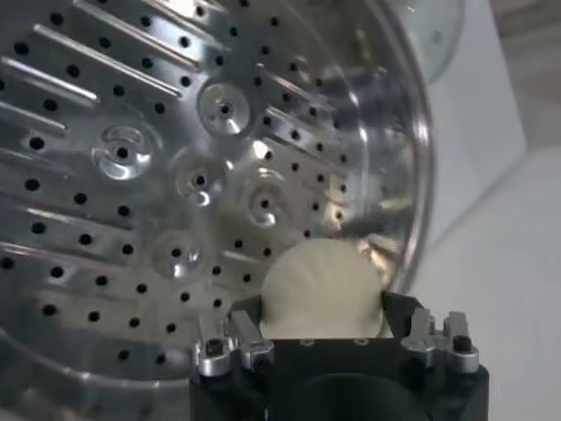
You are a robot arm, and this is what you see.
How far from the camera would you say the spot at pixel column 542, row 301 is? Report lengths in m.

0.412

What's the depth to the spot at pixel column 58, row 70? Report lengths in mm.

226

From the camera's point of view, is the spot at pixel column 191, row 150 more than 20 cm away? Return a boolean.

true

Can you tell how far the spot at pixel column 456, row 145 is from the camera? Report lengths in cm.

56.9

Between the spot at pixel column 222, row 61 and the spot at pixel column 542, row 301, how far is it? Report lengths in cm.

42.8

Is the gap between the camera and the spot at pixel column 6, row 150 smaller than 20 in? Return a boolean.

true

